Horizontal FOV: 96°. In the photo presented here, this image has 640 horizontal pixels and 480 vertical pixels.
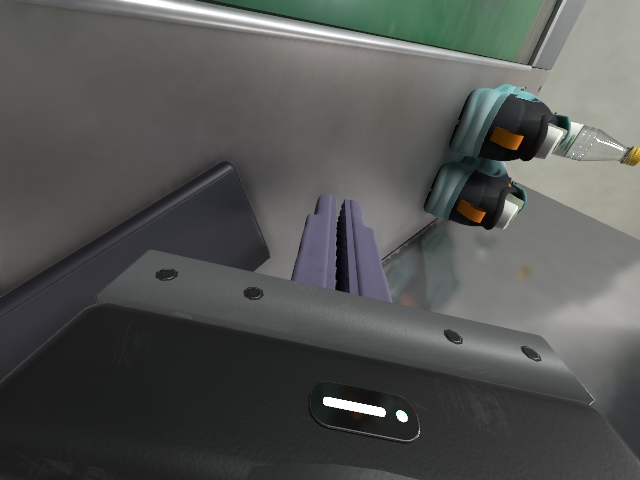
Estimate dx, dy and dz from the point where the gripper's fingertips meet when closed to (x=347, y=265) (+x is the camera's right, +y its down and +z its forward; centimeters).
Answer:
(0.0, 2.6, -7.3)

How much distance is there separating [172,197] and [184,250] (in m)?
0.026

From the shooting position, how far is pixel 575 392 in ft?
0.211

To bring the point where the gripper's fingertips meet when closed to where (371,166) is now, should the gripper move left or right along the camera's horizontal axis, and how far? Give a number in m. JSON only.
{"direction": "right", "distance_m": 0.034}

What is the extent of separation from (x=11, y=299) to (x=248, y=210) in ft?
0.303

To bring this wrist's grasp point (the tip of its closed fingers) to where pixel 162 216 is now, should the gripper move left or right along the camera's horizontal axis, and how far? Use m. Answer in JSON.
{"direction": "left", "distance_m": 0.075}

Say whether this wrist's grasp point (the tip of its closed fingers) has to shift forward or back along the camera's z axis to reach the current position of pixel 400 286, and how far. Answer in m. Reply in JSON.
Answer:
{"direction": "forward", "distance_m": 0.179}

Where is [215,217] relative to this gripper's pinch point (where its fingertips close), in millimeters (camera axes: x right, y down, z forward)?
(-60, 5, -47)

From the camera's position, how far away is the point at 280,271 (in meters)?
0.218

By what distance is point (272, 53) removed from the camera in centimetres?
12.9

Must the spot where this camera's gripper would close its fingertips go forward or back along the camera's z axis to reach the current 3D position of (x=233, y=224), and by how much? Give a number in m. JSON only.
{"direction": "back", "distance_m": 0.037}

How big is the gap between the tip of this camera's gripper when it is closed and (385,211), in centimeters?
14.6

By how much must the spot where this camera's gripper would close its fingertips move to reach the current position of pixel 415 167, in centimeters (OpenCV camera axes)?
(9.6, -6.4, 13.5)

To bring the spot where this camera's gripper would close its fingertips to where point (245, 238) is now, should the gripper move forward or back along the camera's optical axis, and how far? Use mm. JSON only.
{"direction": "back", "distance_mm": 25}

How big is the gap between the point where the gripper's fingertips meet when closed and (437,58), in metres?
0.172

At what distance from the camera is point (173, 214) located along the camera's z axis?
12.1 centimetres

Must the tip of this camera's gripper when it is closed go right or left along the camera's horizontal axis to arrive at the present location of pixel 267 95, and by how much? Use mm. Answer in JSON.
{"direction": "left", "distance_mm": 35}

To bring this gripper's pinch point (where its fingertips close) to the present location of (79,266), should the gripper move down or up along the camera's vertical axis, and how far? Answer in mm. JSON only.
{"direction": "down", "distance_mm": 26}

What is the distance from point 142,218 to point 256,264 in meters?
0.075

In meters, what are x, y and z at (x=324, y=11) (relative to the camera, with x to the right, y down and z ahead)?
(0.002, -0.118, 0.148)
